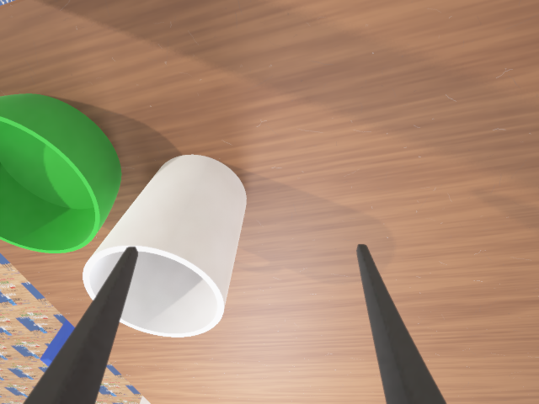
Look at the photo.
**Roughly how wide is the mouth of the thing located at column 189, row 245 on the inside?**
Approx. 8.8 cm.

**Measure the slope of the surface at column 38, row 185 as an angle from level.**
Approx. 0°.

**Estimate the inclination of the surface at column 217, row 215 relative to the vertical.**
Approx. 2°.

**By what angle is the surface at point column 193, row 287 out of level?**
Approx. 88°.

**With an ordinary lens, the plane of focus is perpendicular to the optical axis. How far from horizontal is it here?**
Approx. 37°.

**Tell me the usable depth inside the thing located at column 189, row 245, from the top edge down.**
Approx. 11.5 cm.

